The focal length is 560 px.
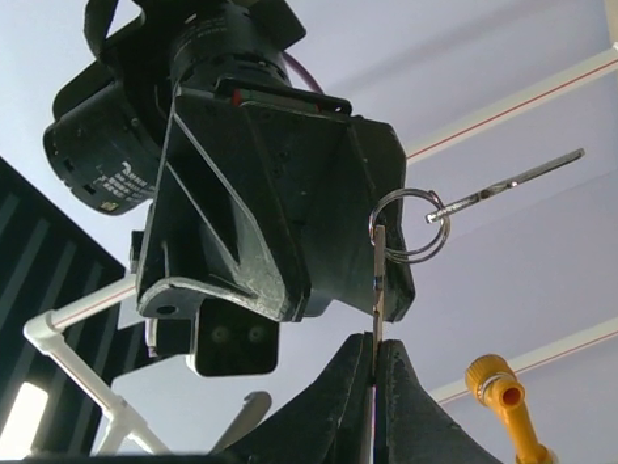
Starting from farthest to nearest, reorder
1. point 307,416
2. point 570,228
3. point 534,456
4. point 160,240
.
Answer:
point 570,228 → point 534,456 → point 160,240 → point 307,416

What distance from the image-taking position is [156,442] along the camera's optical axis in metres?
0.933

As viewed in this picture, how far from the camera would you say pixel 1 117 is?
0.942 metres

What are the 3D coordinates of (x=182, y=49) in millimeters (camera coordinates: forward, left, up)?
(260, 53, 79)

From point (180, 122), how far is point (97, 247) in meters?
3.058

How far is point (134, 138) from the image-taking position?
27.7 cm

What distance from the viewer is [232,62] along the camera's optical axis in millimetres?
238

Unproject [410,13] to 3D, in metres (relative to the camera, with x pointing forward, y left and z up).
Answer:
(0.780, -0.143, 0.302)

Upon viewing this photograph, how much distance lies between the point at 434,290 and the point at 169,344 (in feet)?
2.635

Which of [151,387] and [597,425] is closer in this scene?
[597,425]

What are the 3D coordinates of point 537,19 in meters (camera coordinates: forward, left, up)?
(0.777, -0.328, 0.307)

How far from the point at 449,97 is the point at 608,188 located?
1.177 ft

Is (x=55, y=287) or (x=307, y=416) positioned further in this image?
(x=55, y=287)

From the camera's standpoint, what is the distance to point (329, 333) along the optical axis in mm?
1069

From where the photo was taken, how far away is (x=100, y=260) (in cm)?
304.1

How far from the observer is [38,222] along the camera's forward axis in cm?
275.3

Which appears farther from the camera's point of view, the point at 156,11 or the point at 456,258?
the point at 456,258

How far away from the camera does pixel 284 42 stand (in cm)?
27.7

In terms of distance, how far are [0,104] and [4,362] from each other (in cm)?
165.3

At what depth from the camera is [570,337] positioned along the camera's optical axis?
2.590 ft

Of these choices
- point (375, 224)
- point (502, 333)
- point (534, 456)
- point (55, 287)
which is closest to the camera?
point (375, 224)

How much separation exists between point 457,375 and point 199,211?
30.87 inches

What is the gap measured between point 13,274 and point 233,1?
8.249ft
